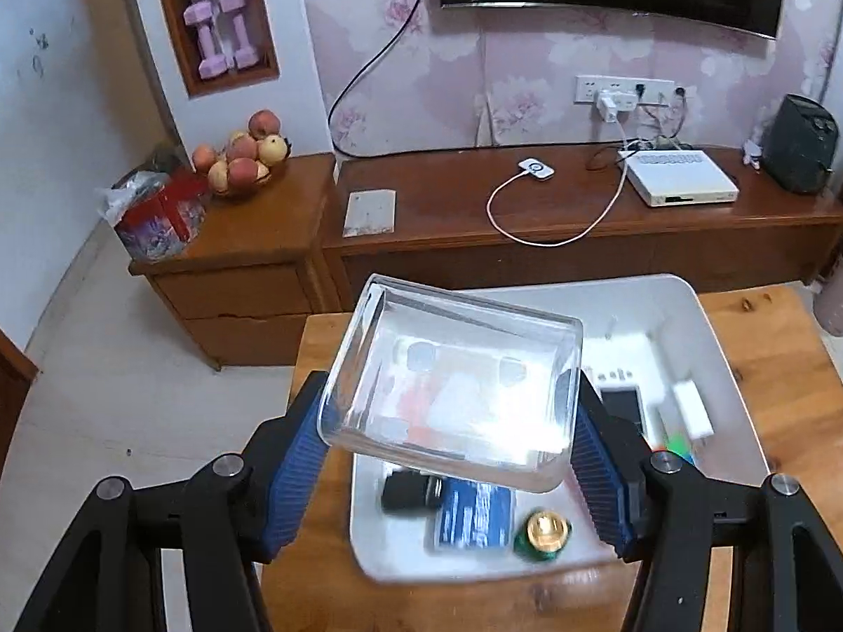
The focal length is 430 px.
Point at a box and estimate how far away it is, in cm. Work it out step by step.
Pixel: (453, 378)
Opposite edges: (336, 359), (576, 411)
Apparent size = sqrt((576 - 336)**2 + (411 - 359)**2) = 246 px
Actual size ~ 5.8 cm
Depth = focal length * actual size / apparent size = 430 * 5.8 / 246 = 10.1 cm
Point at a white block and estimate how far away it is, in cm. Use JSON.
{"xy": [693, 408], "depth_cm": 31.3}
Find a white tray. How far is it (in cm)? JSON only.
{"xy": [719, 361], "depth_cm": 30.7}
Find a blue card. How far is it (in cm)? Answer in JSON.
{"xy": [477, 515], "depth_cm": 28.1}
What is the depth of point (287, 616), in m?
0.244
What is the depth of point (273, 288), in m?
0.909
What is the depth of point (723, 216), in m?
0.986
